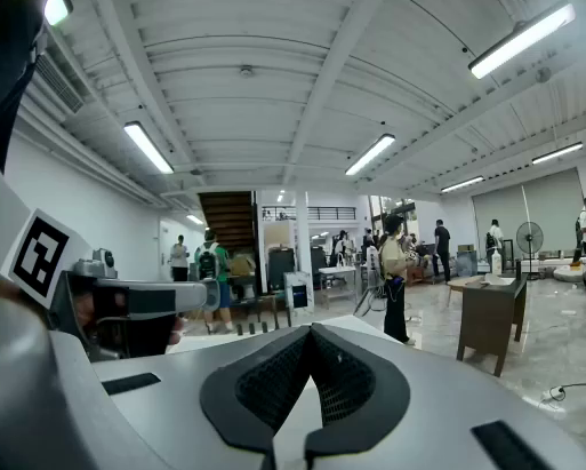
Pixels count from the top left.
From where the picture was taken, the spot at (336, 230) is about 5.67 m away.
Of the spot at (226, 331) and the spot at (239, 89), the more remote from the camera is the spot at (226, 331).
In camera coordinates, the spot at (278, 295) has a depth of 3.50 m.
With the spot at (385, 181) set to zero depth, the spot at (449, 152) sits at -1.74 m.
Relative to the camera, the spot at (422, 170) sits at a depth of 3.37 m.
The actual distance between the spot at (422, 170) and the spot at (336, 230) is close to 3.14 m.
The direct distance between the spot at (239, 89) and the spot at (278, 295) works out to 3.43 m.
